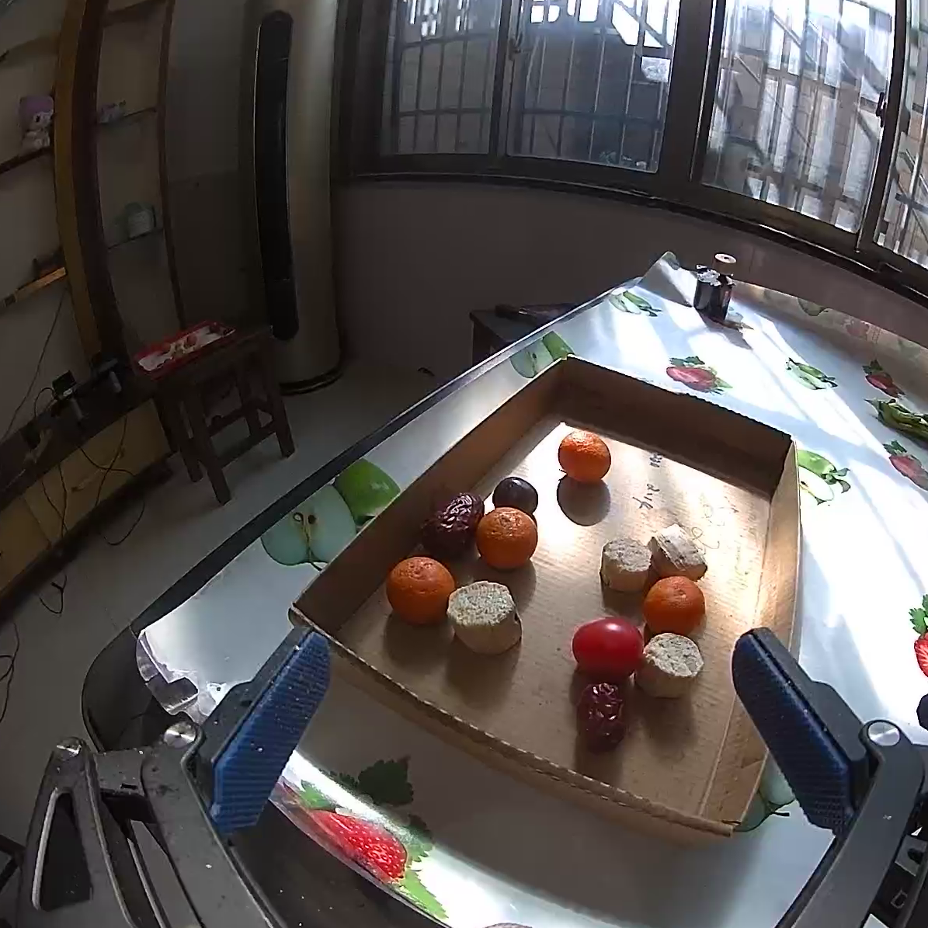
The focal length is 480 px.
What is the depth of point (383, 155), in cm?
161.3
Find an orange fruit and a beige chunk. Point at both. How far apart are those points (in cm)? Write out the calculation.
Orange fruit: at (420, 583), depth ≈ 21.8 cm
Beige chunk: at (485, 621), depth ≈ 20.7 cm
Difference across the image ≈ 3.5 cm
Depth difference = 21.8 - 20.7 = 1.1 cm
Total distance = sqrt(difference across the image^2 + depth difference^2) = sqrt(3.5^2 + 1.1^2) = 3.7 cm
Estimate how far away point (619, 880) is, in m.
0.142
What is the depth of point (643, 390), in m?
0.374
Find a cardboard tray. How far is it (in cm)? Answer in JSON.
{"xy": [696, 464], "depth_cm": 35.1}
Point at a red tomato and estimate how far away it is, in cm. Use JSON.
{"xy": [606, 646], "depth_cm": 20.0}
